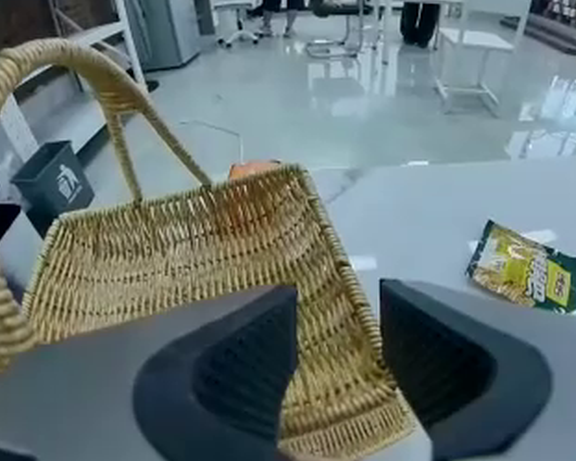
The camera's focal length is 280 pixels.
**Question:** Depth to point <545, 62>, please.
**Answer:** 6.1ft

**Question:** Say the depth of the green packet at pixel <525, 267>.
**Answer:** 1.1ft

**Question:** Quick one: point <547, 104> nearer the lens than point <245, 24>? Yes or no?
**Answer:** Yes

